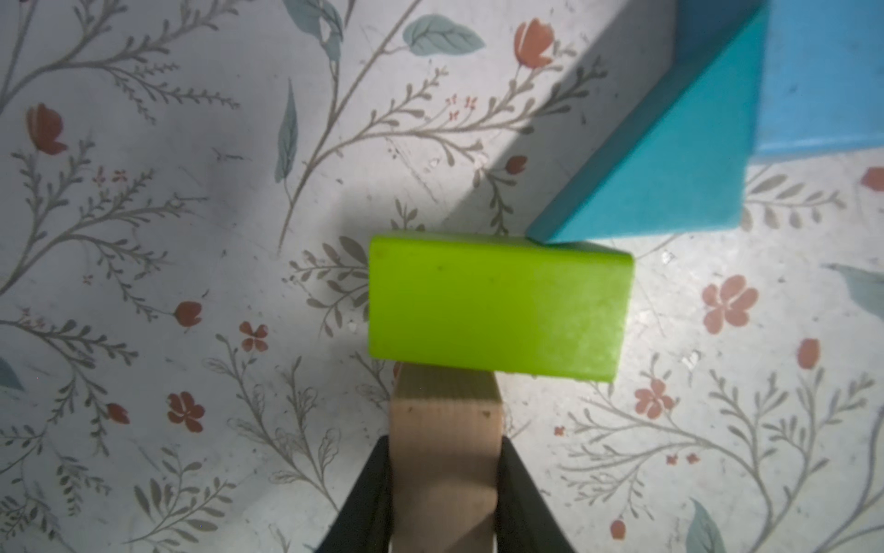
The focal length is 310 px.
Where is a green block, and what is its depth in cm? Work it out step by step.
Location: (477, 302)
Edges: (369, 292), (625, 315)
Size in the image = √((625 - 369)² + (315 - 292)²) = 257 px
True size ≈ 5.8 cm
Distance from the camera = focal length × true size / size in the image = 310 × 5.8 / 257 = 7.0 cm
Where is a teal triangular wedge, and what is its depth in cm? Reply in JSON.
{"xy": [661, 181], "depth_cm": 6.5}
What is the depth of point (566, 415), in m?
0.105
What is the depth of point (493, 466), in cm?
7.7
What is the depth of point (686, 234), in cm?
9.1
